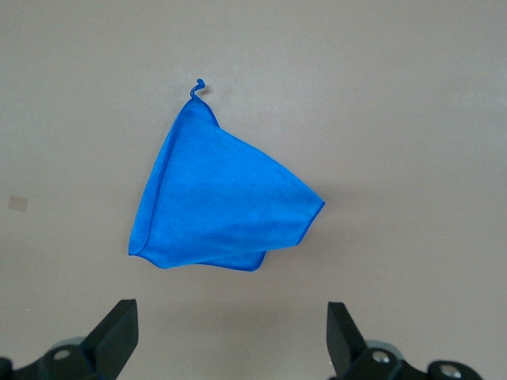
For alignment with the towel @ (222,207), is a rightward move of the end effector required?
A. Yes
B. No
B
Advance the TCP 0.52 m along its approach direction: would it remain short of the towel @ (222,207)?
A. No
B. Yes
A
